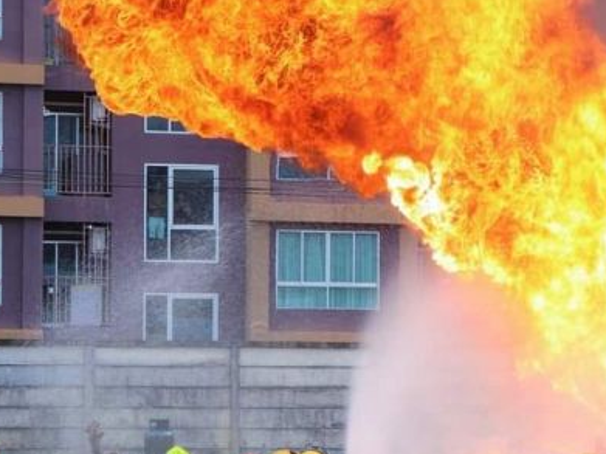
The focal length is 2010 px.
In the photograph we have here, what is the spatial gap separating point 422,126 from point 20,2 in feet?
105

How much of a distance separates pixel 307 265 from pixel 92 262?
631 centimetres

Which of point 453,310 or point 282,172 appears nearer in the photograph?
point 453,310

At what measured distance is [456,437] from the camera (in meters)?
31.5

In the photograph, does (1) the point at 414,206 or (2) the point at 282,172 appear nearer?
(1) the point at 414,206

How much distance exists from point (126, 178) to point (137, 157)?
2.28 ft

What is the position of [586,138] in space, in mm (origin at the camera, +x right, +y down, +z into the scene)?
(3638, -1136, 25631)

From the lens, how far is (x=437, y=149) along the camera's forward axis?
83.3ft

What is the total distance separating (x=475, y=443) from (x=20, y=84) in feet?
92.3

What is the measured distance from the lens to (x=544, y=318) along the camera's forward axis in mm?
25937

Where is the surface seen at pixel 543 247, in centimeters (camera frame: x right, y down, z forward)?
(307, 26, 2552)

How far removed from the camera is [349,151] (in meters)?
25.7

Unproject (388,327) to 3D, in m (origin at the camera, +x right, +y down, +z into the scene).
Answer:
(1.44, 1.70, 33.82)

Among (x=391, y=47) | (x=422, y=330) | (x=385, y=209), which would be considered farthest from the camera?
(x=385, y=209)

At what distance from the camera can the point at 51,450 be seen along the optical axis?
4527 centimetres

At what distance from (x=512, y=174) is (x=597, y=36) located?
2.15 metres

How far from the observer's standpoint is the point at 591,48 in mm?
25761

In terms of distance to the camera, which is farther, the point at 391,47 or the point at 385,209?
the point at 385,209

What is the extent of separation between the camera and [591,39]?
84.5 feet

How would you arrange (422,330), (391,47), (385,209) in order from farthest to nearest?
(385,209)
(422,330)
(391,47)

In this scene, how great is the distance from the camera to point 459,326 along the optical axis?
34.7m

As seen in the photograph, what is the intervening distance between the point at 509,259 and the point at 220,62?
14.6 ft

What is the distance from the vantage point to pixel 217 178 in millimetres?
57698
